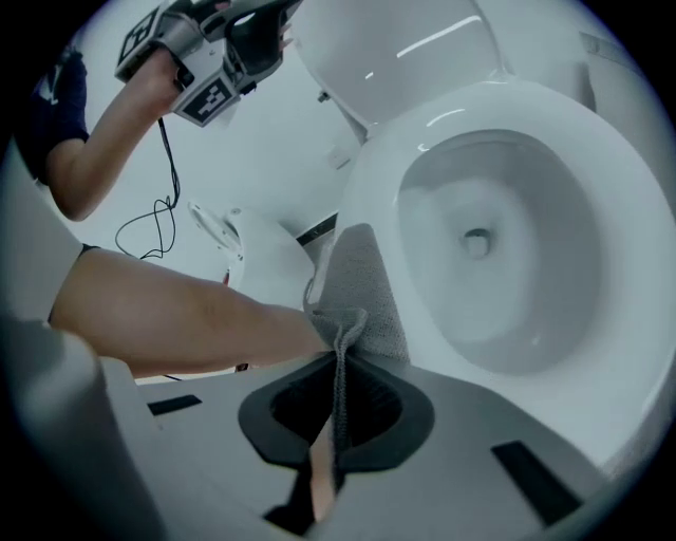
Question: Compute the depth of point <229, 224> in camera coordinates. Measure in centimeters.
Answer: 67.4 centimeters from the camera.

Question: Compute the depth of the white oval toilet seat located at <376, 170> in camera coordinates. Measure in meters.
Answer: It's about 0.221 meters away.

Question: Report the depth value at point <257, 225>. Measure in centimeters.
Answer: 73.4 centimeters, roughly.

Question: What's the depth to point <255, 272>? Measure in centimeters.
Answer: It's about 70.4 centimeters away.

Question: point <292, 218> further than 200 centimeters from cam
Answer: no

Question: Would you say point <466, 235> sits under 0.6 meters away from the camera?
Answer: yes

